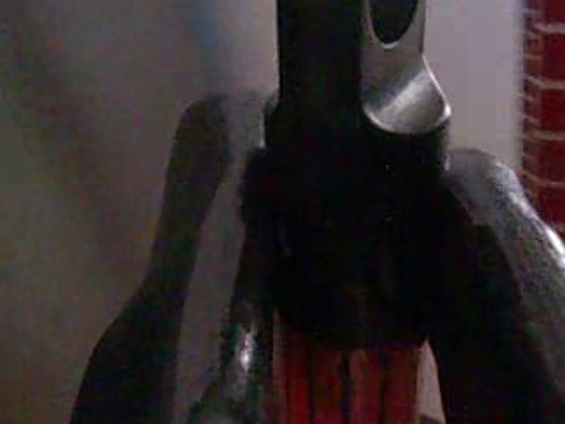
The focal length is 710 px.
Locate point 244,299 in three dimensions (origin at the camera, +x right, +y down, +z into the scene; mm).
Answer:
(-4, 8, 68)

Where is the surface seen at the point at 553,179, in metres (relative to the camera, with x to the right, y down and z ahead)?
(0.247, -0.030, 0.639)

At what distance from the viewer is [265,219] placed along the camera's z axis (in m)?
0.078

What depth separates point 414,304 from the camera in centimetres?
8.9

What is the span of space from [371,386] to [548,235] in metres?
0.030

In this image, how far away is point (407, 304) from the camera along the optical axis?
0.088 meters

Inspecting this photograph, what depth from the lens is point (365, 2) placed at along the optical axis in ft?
0.240

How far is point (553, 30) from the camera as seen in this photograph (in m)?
0.561

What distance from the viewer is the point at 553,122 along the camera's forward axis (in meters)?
0.607

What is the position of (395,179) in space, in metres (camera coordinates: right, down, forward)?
(0.012, -0.004, 0.077)

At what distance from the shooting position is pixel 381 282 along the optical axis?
0.280 ft

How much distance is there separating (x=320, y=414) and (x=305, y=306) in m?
0.018

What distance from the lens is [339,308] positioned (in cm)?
8.8

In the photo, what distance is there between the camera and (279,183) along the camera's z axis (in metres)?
0.080
